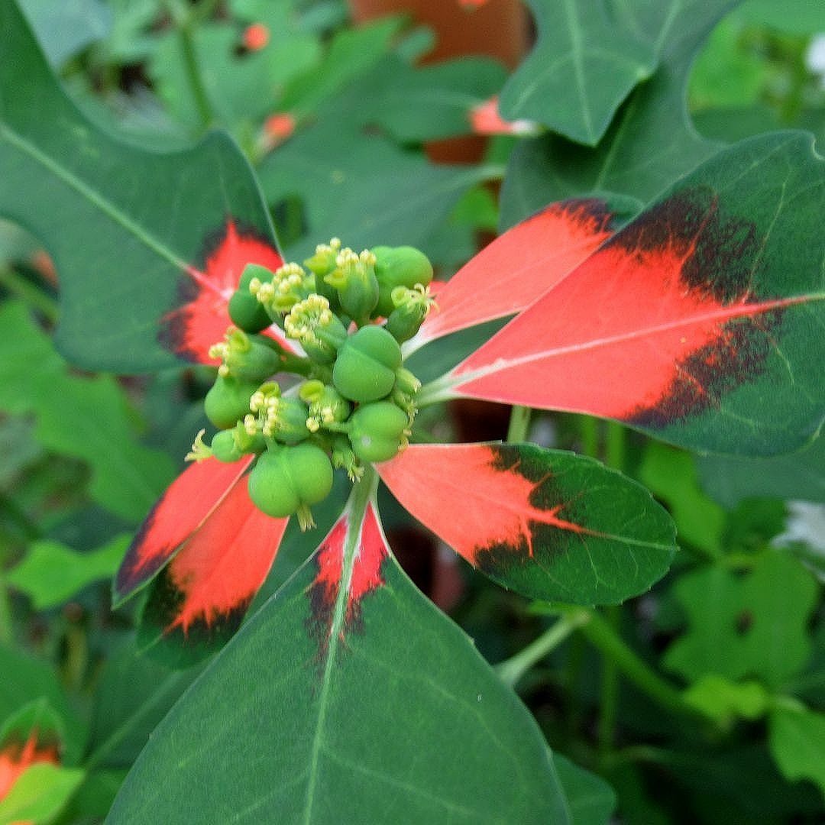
Q1. How far away from the viewer does the cluster of green buds at pixel (321, 379) sit? Tell me briefly.
A1. Roughly 8.6 centimeters.

Q2. To pick up the cluster of green buds at pixel (321, 379), how wide is it across? Tell me briefly.
A2. The cluster of green buds at pixel (321, 379): about 1.8 centimeters.

Q3. Guess how far the round green seed capsule at pixel (290, 480) is from the lens. Tell me briefly.
A3. Close to 7.8 centimeters.

